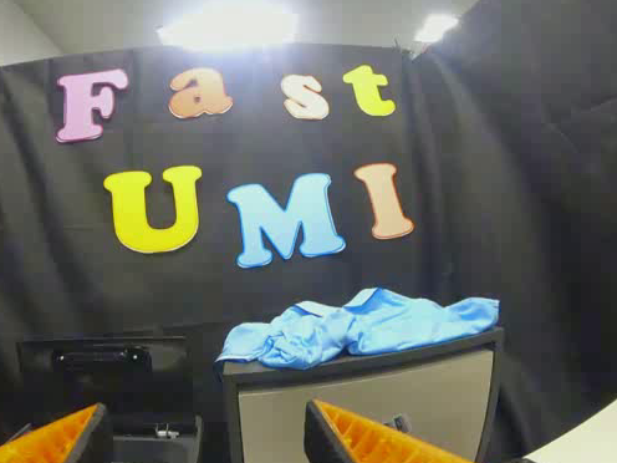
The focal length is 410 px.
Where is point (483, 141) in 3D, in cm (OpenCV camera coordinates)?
(65.0, -36.6, 135.6)

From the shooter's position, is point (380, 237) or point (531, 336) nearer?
point (531, 336)

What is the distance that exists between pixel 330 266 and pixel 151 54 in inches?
44.78

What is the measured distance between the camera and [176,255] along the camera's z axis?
4.051 feet

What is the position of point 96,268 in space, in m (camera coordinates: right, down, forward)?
(-0.645, 0.130, 1.125)

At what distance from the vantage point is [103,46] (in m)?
2.795

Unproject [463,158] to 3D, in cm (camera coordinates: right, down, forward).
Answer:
(59.1, -30.5, 143.3)

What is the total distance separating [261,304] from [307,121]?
0.775 metres

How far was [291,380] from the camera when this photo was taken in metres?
0.438

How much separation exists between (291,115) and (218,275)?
72.7 centimetres

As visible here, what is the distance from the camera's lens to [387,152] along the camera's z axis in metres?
1.508

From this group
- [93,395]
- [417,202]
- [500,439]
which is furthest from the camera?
[417,202]

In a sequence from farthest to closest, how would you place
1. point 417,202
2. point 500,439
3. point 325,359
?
1. point 417,202
2. point 500,439
3. point 325,359

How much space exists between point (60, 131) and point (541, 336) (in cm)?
174.8

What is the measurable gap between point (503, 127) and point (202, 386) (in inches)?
54.81

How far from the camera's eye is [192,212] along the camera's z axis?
1.285 m

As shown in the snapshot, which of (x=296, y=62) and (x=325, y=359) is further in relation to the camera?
(x=296, y=62)

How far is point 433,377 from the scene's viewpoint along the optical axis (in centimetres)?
46.5

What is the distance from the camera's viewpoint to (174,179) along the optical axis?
129.2 centimetres

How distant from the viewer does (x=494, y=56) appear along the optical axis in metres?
1.251

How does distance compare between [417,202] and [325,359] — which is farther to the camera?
[417,202]

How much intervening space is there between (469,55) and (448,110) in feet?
0.914

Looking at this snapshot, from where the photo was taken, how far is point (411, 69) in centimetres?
167.3
